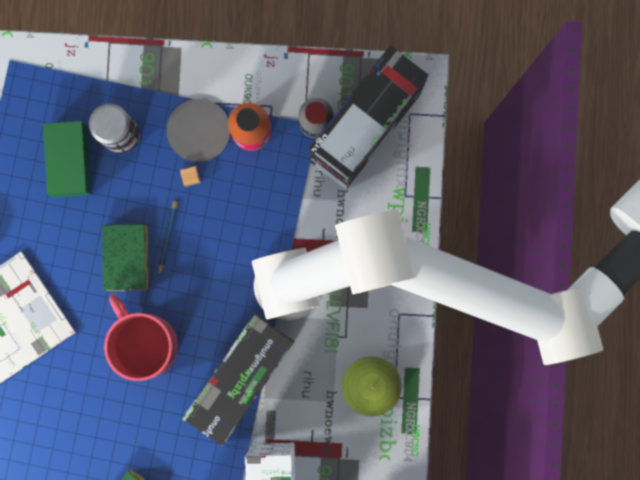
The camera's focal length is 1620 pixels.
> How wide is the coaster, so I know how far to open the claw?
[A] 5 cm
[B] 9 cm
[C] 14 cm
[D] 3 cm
[B]
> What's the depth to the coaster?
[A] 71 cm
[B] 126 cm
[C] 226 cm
[C]
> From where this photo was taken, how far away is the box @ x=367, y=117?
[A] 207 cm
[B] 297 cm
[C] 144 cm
[A]
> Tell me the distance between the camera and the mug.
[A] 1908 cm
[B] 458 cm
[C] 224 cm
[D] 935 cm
[C]
